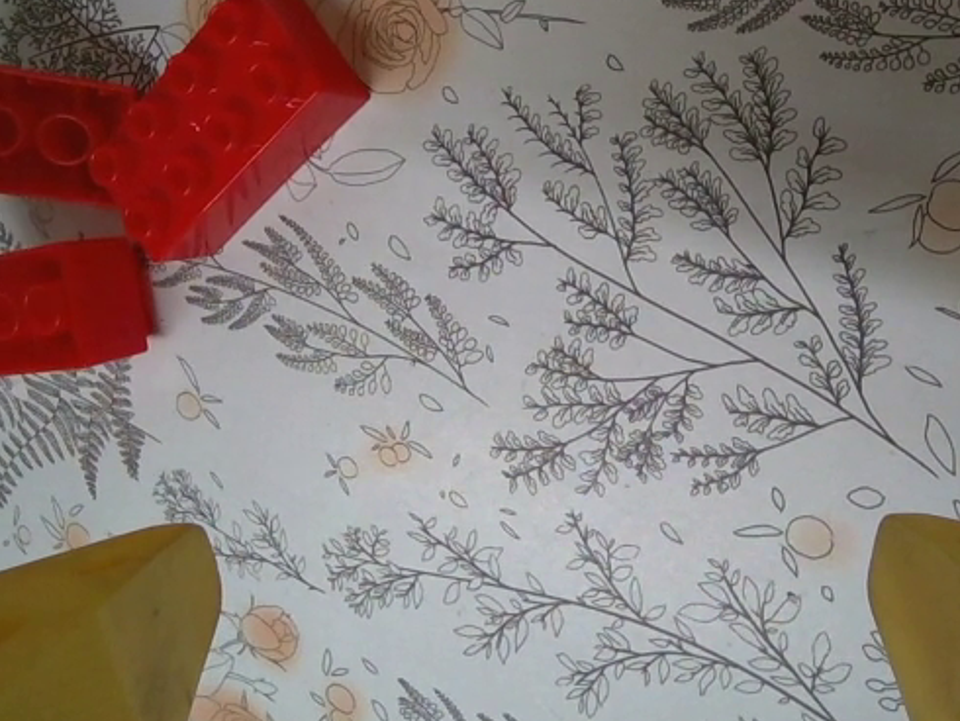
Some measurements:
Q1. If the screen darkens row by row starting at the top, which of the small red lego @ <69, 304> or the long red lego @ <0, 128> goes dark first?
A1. The long red lego.

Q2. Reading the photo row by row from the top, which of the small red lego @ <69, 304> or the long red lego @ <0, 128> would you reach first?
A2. The long red lego.

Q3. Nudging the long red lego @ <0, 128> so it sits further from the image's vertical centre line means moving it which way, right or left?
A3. Left.

